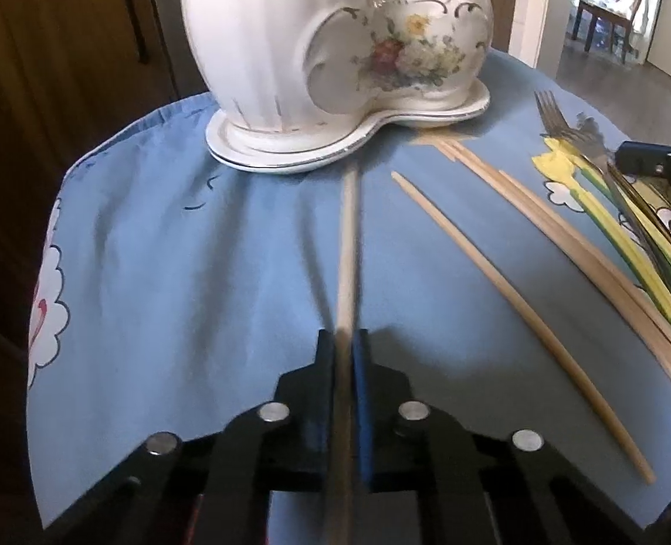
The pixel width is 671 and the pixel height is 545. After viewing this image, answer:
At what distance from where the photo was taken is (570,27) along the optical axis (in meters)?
2.066

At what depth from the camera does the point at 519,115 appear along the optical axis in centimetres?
23.1

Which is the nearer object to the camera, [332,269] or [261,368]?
[261,368]

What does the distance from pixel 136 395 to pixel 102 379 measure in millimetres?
18

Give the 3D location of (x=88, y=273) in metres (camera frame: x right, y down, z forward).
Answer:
(-0.122, 0.002, 0.149)

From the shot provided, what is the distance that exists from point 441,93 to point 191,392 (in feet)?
0.642

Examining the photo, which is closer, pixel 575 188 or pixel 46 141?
pixel 575 188

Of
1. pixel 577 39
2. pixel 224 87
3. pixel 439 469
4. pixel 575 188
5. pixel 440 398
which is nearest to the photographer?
pixel 439 469

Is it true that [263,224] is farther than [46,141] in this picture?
No

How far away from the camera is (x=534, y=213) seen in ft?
0.552

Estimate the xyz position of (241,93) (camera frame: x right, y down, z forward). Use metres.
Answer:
(-0.043, -0.080, 0.145)

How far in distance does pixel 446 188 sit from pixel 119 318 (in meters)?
0.172

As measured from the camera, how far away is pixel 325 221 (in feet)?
0.558

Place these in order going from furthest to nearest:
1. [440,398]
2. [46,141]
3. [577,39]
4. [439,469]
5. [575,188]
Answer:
1. [577,39]
2. [46,141]
3. [575,188]
4. [440,398]
5. [439,469]

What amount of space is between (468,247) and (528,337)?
49 millimetres

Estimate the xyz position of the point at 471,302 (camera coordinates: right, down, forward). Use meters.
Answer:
(0.055, 0.013, 0.140)

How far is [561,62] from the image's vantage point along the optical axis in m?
1.719

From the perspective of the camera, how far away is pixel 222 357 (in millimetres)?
128

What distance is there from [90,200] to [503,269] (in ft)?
0.749

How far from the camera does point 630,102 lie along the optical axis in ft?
4.771

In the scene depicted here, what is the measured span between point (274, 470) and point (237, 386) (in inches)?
2.28

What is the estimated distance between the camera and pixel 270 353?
0.129 m

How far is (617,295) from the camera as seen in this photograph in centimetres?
13.5
